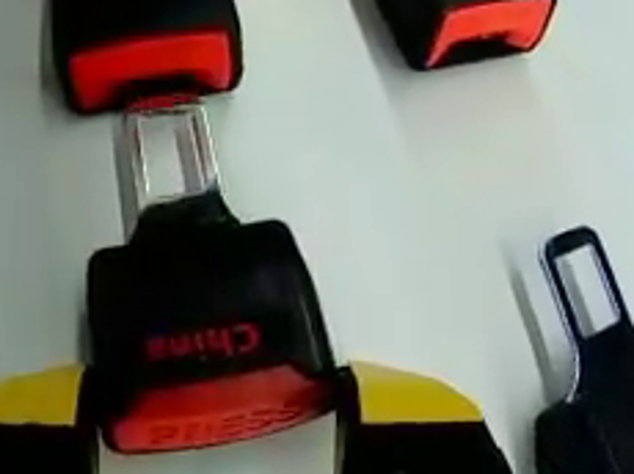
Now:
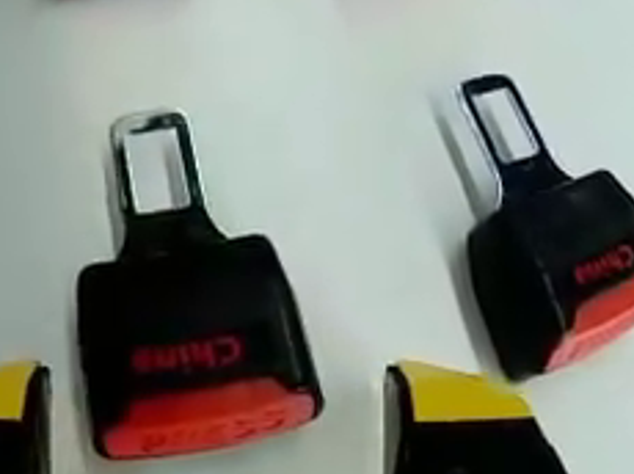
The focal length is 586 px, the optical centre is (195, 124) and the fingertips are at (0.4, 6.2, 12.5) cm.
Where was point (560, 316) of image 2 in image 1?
out of view
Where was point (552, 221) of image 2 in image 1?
[628, 408]
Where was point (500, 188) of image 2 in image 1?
[577, 367]
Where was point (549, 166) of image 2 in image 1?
[630, 336]
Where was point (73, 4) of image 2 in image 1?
[91, 123]
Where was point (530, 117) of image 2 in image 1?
[612, 275]
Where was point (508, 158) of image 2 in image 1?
[589, 331]
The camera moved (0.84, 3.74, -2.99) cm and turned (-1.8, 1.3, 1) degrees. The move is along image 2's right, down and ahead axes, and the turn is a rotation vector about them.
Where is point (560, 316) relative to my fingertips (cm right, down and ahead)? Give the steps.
Same point in image 1: out of view, so can't triangulate
Depth by eye ≈ 11.5 cm
Right of the camera ≈ 8.8 cm
Down from the camera ≈ 4.6 cm
Offset = (right, down, depth) - fingertips = (8.8, 4.6, 11.5) - (0.4, 6.2, 12.5) = (8.4, -1.6, -1.0) cm
Is that point where the fingertips would close? no
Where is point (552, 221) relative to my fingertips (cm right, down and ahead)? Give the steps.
Same point in image 1: (628, 408)
Lens distortion: too large to triangulate
Depth by eye ≈ 13.1 cm
Right of the camera ≈ 9.3 cm
Down from the camera ≈ 2.6 cm
Offset = (right, down, depth) - fingertips = (9.3, 2.6, 13.1) - (0.4, 6.2, 12.5) = (8.9, -3.6, 0.6) cm
Is that point where the fingertips would close? no
